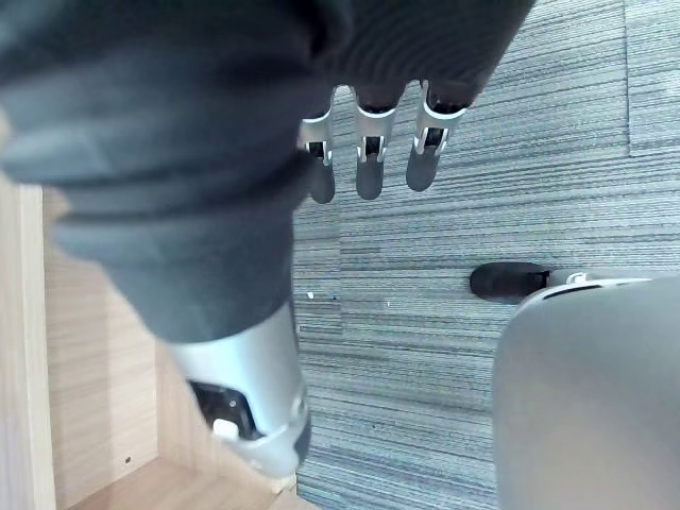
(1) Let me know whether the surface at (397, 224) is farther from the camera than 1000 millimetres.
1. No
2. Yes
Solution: 1. No
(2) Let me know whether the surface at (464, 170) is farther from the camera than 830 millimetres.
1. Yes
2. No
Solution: 2. No
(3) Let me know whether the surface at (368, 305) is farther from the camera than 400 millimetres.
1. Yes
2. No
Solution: 1. Yes
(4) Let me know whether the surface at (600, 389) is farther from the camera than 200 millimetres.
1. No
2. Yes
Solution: 1. No
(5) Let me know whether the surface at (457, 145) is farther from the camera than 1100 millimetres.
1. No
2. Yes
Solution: 1. No
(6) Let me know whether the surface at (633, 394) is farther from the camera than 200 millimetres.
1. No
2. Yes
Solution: 1. No
